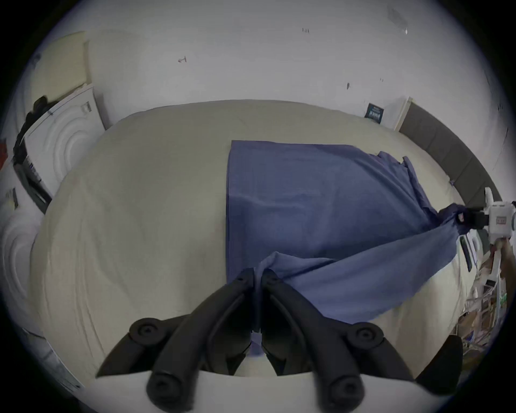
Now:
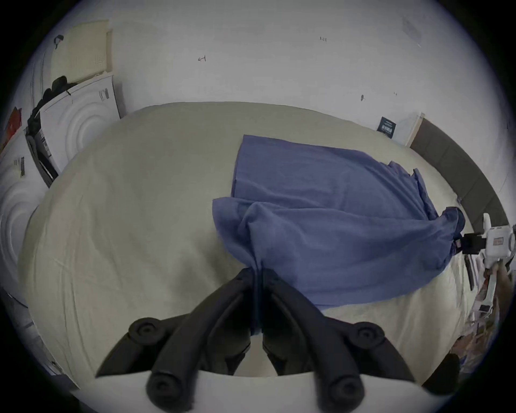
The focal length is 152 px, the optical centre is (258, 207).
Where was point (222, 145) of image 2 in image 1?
[210, 153]
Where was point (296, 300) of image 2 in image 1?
on the gripper
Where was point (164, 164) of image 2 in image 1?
[154, 180]
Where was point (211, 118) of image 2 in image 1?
[196, 123]
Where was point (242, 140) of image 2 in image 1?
[230, 147]
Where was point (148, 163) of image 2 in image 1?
[139, 180]
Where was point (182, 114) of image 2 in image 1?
[166, 120]
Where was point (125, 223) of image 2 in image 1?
[127, 247]
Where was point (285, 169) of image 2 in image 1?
[276, 174]
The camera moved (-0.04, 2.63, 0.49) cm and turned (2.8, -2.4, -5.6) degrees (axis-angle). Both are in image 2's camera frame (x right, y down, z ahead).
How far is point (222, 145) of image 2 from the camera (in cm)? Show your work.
In image 1: (210, 153)
Lens distortion: small
With the camera's turn undone = (210, 153) rotated by (-2.8, 2.4, 5.6) degrees = (223, 158)
Disparity in y = 158 - 145 = 13 px
Pixels from centre = 158 - 207 = -49 px
Depth = (focal length * move down - pixels from centre * move ahead) / disparity = (152 * 2.63 - (-49) * 0.49) / 13 = (399.76 - (-24.01)) / 13 = 423.77 / 13 = 32.6 cm
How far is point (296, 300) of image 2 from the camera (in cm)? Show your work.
In image 1: it moves with the camera, so can't triangulate
Depth: about 6.8 cm
